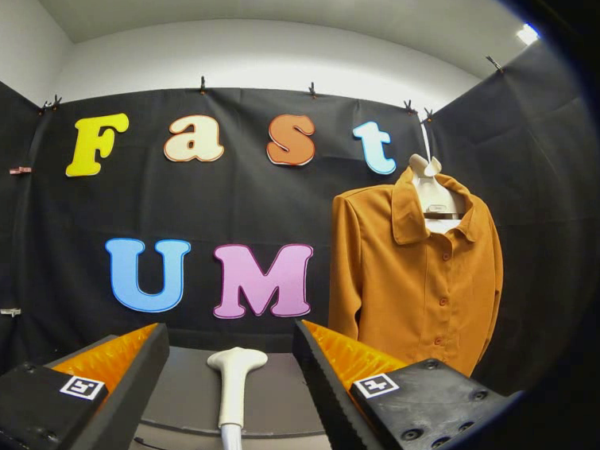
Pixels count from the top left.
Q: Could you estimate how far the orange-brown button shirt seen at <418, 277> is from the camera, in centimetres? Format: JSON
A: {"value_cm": 44.8}
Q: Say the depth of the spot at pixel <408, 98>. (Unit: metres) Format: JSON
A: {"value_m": 1.282}
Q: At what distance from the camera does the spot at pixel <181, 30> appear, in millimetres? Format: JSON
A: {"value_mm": 1020}
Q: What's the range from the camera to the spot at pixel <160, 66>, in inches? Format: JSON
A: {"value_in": 37.9}
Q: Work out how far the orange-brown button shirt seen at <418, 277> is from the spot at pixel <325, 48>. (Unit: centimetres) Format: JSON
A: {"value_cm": 149.5}
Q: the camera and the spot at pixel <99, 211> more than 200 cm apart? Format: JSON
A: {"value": false}
